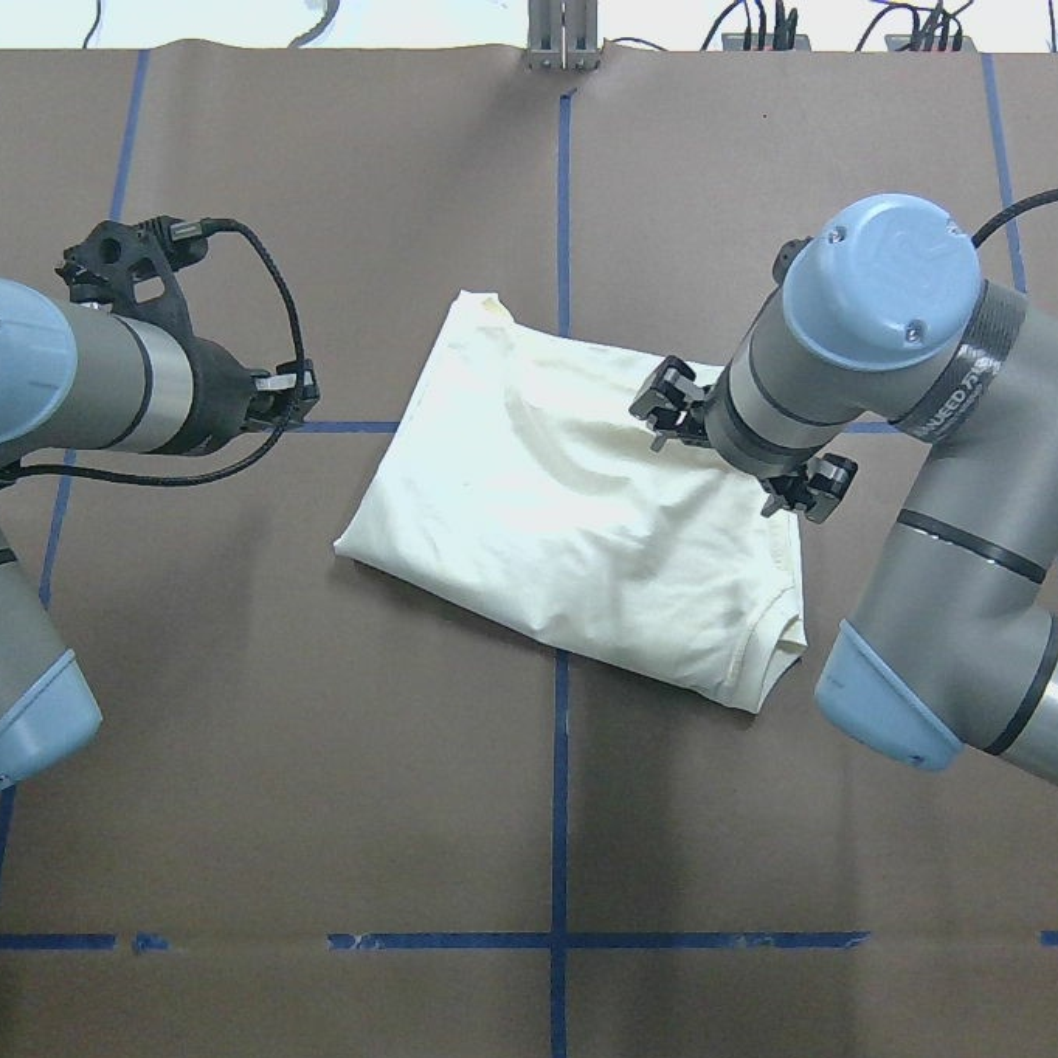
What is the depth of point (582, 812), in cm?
78.7
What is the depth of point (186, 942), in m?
0.756
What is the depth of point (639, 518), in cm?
84.2
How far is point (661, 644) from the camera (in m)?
0.802
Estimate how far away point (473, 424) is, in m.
0.866
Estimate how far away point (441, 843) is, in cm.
78.2
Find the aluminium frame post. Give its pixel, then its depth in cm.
(562, 36), 99.1 cm
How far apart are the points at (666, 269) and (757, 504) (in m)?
0.240
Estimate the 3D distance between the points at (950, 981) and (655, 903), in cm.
20.9
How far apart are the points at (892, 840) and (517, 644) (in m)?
0.311
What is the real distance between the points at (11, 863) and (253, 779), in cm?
17.4
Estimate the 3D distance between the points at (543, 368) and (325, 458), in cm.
19.4
